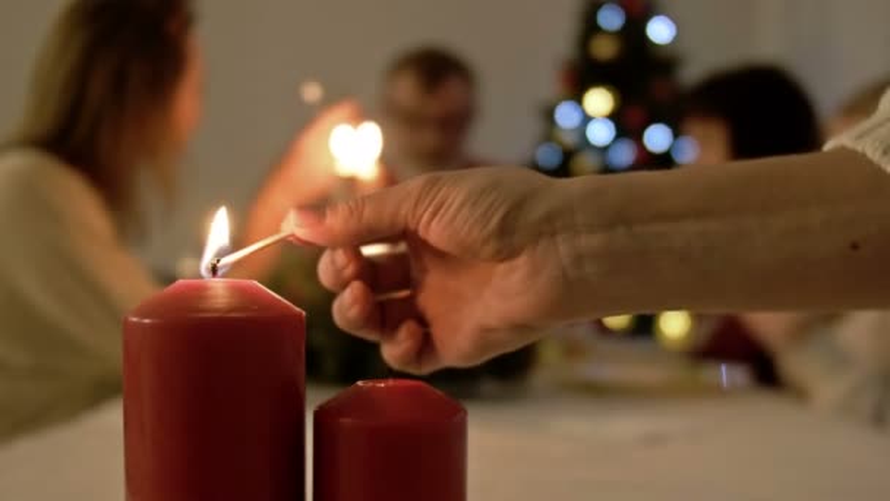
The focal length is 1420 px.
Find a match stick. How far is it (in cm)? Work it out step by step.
Location: (248, 252)
Edges: (211, 268), (290, 232)
Span in pixels = √((290 − 211)² + (268 − 232)²) = 87 px
Real span ≈ 3.3 cm
Distance from the camera = focal length × real span ÷ span in pixels = 1420 × 3.3 ÷ 87 = 53.9 cm
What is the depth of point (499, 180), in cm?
58.6
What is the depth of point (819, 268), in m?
0.586
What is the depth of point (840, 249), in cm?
58.1
